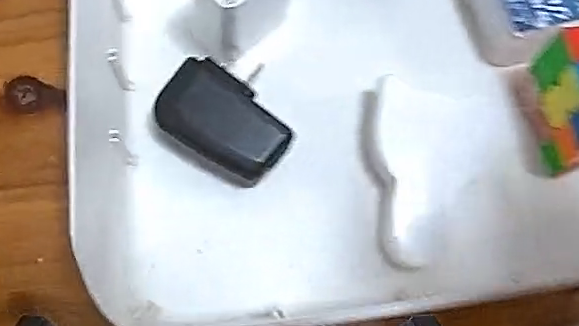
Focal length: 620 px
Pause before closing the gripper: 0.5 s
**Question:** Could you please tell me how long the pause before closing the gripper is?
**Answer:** 0.5 s

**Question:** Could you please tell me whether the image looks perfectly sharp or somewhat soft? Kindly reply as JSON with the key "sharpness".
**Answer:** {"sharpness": "somewhat soft"}

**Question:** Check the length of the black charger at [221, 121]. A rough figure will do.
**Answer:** 58 mm

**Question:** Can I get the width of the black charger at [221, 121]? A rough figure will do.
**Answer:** 39 mm

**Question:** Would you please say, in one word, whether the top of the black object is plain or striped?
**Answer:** Plain

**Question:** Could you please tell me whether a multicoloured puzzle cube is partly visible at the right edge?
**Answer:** Yes, it is.

